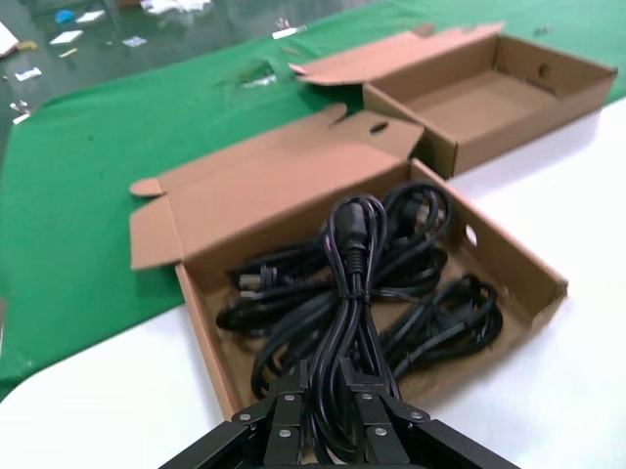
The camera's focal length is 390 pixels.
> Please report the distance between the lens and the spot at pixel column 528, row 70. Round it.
Roughly 21 inches from the viewpoint.
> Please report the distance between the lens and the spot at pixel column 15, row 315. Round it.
Roughly 15 inches from the viewpoint.
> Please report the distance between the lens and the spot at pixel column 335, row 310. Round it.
Roughly 11 inches from the viewpoint.
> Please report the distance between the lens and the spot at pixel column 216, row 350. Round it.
Roughly 11 inches from the viewpoint.
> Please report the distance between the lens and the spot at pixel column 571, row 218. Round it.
Roughly 15 inches from the viewpoint.
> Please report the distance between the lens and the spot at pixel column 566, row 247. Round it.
Roughly 14 inches from the viewpoint.
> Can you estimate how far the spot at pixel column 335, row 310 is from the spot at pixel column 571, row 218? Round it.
It comes to 10 inches.
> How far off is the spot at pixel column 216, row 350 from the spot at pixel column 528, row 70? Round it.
They're about 22 inches apart.
